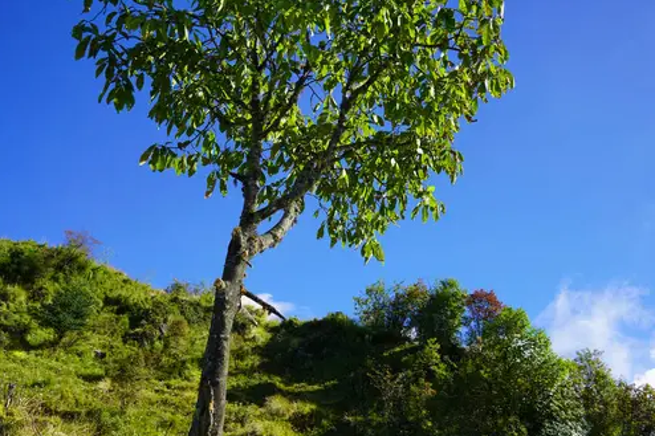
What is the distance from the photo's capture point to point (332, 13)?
3.39 metres

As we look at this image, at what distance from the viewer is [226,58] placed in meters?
4.28

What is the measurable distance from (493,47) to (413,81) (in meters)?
0.73

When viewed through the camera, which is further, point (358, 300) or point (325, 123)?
point (358, 300)

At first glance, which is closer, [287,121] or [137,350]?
[287,121]

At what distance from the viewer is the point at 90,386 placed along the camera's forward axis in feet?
42.2

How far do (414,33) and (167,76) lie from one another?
6.46 ft

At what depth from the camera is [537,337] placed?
485 inches

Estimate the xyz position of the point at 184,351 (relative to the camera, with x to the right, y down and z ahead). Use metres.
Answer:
(-4.95, 4.65, 16.80)

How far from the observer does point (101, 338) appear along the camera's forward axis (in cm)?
1636

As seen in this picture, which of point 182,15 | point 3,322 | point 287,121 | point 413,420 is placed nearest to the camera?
point 182,15

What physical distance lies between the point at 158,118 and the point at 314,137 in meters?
1.66

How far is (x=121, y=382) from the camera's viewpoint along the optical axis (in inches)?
548

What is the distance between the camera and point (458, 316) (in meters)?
19.7

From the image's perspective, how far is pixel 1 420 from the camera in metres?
5.52

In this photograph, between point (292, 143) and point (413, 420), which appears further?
point (413, 420)

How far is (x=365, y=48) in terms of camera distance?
4405 mm

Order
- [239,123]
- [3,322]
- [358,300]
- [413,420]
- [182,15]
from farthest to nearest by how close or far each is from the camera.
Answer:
1. [358,300]
2. [3,322]
3. [413,420]
4. [239,123]
5. [182,15]

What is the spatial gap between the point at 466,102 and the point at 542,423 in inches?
368

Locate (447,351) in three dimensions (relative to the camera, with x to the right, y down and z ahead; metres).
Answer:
(4.65, 5.19, 18.89)

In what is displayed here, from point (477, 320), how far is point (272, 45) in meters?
24.3

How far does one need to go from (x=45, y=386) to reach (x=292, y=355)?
30.2 ft

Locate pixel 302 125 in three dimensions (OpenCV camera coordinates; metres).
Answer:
(-0.28, -1.07, 5.67)
